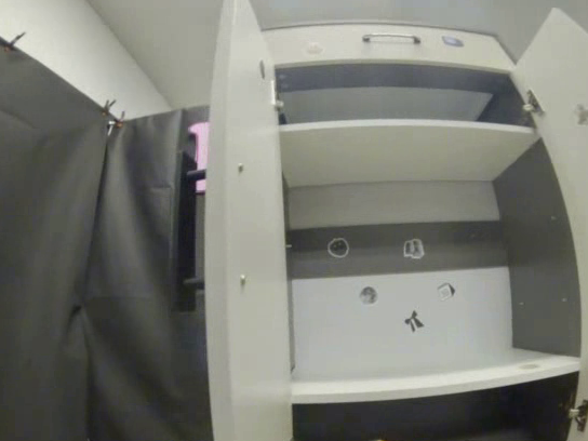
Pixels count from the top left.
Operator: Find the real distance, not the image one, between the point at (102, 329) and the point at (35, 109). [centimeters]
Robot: Somewhere around 81.7 centimeters.
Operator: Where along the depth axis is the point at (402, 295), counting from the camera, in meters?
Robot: The point at (402, 295) sits about 0.694 meters away.
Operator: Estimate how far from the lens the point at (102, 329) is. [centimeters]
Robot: It's about 84.3 centimeters away.
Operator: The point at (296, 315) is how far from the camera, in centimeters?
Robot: Depth: 69.5 centimeters.
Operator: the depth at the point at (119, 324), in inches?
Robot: About 33.4 inches.
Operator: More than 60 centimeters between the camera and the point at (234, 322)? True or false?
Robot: false
